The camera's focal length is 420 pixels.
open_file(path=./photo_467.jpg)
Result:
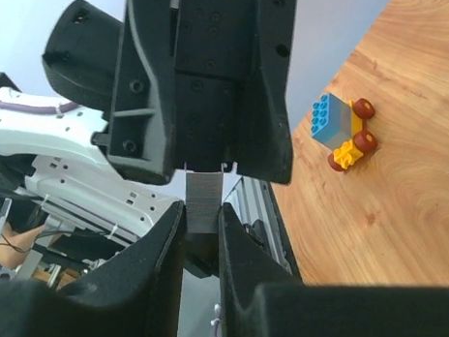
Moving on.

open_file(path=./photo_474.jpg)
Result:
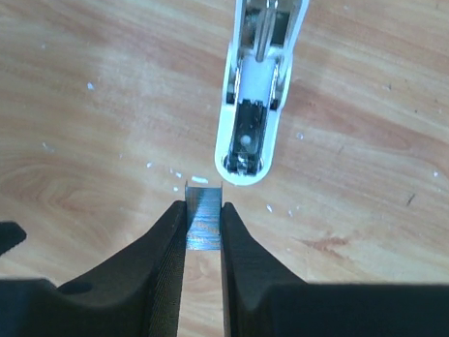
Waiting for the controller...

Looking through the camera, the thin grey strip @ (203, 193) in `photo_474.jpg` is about 14.6 cm away.
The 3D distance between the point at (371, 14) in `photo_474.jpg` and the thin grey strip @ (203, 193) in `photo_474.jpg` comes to 11.2 cm.
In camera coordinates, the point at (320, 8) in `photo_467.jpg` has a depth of 74.1 cm.
